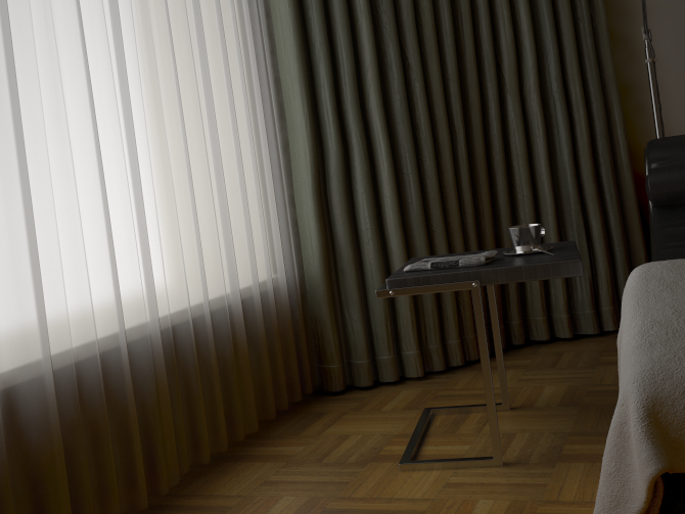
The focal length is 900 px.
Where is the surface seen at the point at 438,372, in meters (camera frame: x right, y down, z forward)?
(0.37, 0.45, 3.60)

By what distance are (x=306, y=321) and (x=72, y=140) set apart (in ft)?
4.66

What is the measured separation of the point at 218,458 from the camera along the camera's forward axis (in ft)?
9.28

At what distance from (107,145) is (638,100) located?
2.63 meters

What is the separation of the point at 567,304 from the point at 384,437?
1.34m

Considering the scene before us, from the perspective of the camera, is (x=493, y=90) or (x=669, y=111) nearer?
(x=493, y=90)

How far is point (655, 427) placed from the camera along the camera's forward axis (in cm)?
173

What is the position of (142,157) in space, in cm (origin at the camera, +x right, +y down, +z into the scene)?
(-56, -28, 250)

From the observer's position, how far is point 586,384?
314 centimetres

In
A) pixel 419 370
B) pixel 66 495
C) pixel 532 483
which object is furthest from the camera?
pixel 419 370

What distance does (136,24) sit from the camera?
100 inches

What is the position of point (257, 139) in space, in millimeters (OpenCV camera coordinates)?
(-303, -417, 3173)

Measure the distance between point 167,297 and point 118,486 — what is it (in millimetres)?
528

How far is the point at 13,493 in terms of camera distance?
6.46 ft

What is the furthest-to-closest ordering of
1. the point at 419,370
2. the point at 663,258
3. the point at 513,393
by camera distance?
the point at 419,370 → the point at 513,393 → the point at 663,258

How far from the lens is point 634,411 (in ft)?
5.74

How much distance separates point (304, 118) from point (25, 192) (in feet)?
4.83

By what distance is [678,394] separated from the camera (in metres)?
1.73

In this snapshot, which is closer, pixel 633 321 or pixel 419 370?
pixel 633 321

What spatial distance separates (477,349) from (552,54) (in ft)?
4.16

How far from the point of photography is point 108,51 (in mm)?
2337

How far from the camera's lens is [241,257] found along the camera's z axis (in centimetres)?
300

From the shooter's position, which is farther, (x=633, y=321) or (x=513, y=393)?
(x=513, y=393)
